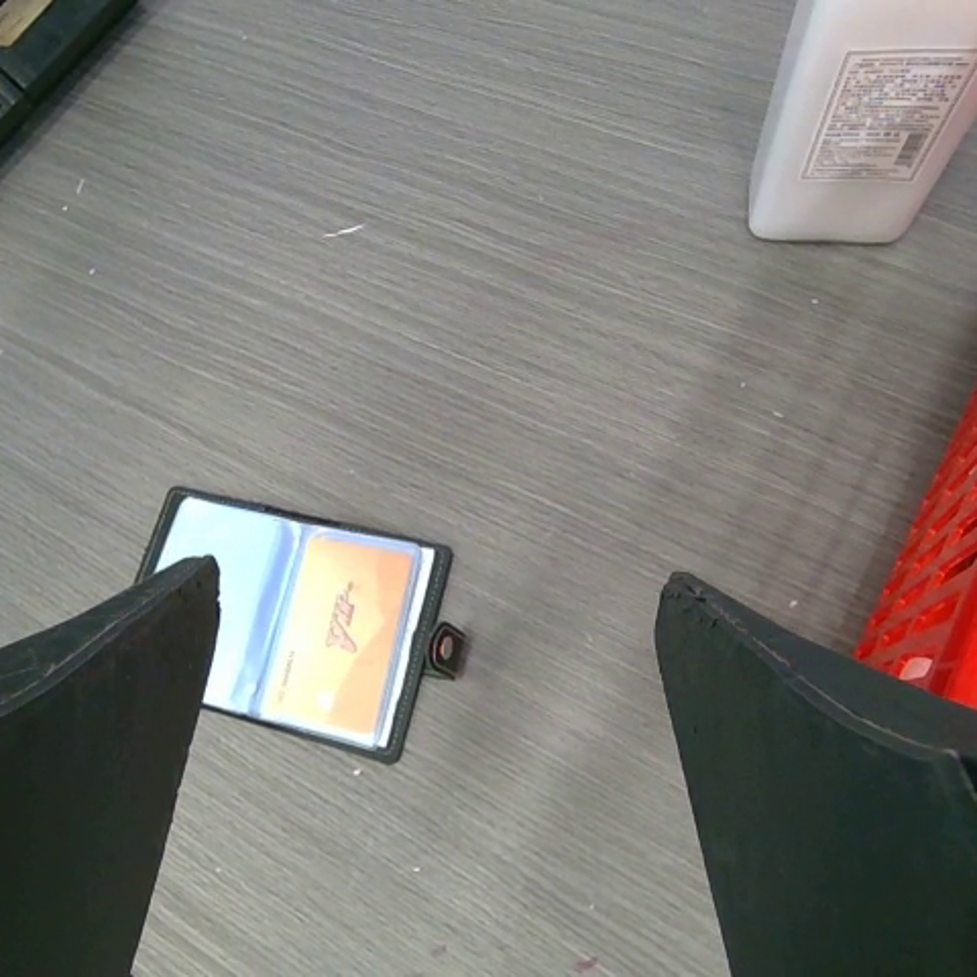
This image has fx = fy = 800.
- If a visual-servo error is the white bottle seen at <884, 115>'s pixel position minus the orange credit card seen at <345, 634>'s, does the x part of that error point left or right?
- right
- To shove the white bottle seen at <884, 115> toward the middle of the image, which side of it do you press on, left or right?
- right
- To keep a napkin apart from the card holder seen at <300, 621>, which side of the photo, right or left, should it be placed on?
- right
- Reading the image from its top edge downward, does the orange credit card seen at <345, 634> come before the white bottle seen at <884, 115>?
- no
